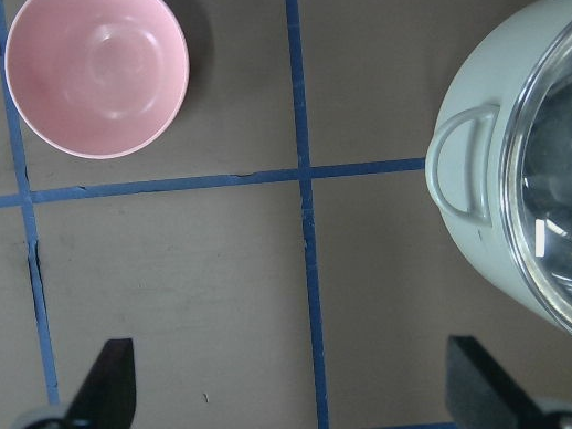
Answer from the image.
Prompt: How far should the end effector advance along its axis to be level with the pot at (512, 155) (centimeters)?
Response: Around 13.2 cm

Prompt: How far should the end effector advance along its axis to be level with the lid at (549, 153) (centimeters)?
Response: Around 22.2 cm

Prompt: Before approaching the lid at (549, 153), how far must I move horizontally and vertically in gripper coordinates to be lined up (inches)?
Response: 8.3 in to the right / 1.7 in up

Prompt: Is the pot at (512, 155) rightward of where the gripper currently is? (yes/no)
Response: Yes

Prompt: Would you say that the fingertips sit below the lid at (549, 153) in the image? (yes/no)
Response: Yes

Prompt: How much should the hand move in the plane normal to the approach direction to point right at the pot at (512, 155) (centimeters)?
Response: 13.7 cm to the right / 5.0 cm up

